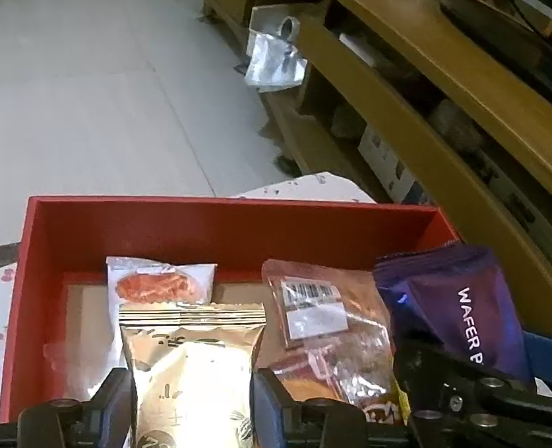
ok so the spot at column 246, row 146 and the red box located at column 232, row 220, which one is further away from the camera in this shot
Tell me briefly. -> the spot at column 246, row 146
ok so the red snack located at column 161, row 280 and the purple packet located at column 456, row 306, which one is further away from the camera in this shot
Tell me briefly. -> the red snack
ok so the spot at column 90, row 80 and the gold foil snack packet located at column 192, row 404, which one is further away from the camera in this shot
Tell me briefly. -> the spot at column 90, row 80
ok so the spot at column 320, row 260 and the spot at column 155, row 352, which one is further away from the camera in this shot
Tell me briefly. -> the spot at column 320, row 260
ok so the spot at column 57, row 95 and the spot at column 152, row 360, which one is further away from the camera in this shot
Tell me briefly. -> the spot at column 57, row 95
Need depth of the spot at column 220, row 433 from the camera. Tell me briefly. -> 13.8cm.
